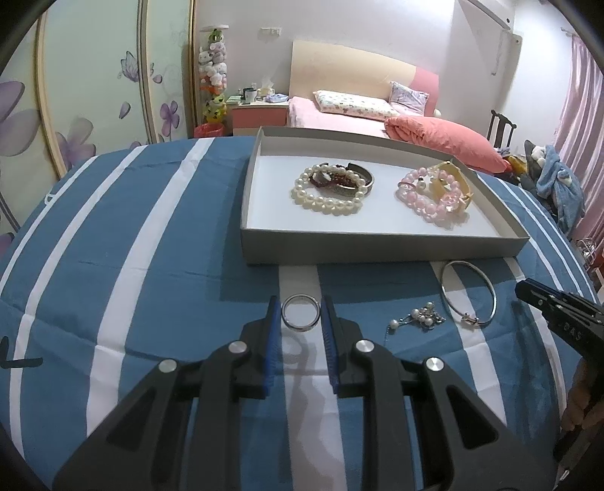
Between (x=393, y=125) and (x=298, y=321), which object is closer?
(x=298, y=321)

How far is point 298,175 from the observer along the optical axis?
10.10 inches

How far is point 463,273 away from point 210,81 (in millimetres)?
2091

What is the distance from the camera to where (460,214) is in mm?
237

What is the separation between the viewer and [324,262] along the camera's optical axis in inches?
6.63

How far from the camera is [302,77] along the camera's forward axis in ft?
5.324

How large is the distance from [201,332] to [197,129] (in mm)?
1941

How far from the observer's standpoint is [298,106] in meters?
1.572

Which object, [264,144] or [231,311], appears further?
[264,144]

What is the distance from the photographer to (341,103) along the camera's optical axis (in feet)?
4.852

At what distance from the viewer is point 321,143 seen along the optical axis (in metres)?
0.297

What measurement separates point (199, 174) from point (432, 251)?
0.845 feet

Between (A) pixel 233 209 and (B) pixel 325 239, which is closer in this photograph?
(B) pixel 325 239

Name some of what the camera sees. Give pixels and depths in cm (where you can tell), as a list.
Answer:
- grey tray [378, 249]: 16.2 cm
- small pearl earring [423, 320]: 14.1 cm
- thin silver bangle [468, 296]
- blue striped cloth [151, 287]: 14.1 cm
- silver ring [301, 317]

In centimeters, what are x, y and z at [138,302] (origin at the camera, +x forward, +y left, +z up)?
(13.1, 11.5, -4.0)

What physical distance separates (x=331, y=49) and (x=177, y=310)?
221.0 centimetres

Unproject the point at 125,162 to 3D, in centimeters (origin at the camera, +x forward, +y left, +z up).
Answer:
(27.2, 27.9, 13.4)

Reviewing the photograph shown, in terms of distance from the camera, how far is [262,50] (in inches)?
57.02
